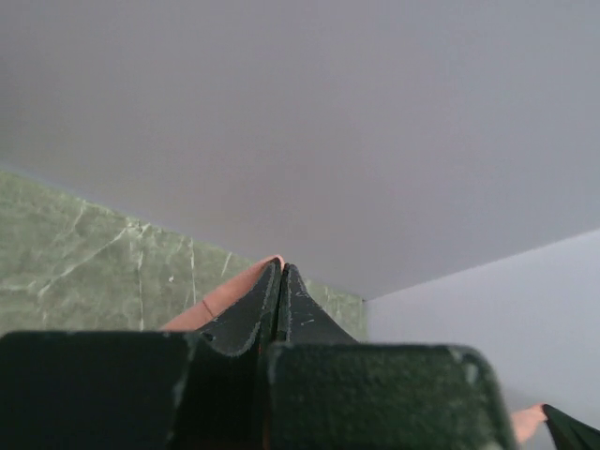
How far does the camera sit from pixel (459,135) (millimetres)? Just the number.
494

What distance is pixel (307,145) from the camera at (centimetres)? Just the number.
50.0

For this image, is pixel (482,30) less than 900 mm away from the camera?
Yep.

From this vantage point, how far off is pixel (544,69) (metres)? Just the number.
0.409

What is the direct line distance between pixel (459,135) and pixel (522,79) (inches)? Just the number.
3.8

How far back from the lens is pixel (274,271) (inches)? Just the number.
5.1

